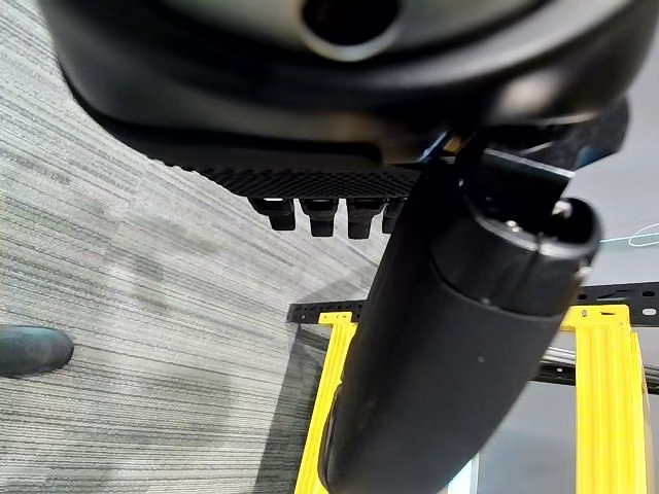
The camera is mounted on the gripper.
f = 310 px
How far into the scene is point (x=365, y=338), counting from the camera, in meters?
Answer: 0.09 m
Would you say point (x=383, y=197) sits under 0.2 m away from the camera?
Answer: yes
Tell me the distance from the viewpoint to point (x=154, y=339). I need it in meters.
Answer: 0.57 m
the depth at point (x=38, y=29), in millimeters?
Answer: 512 mm
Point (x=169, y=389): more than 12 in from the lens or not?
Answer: yes
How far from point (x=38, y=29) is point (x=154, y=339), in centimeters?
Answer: 57 cm
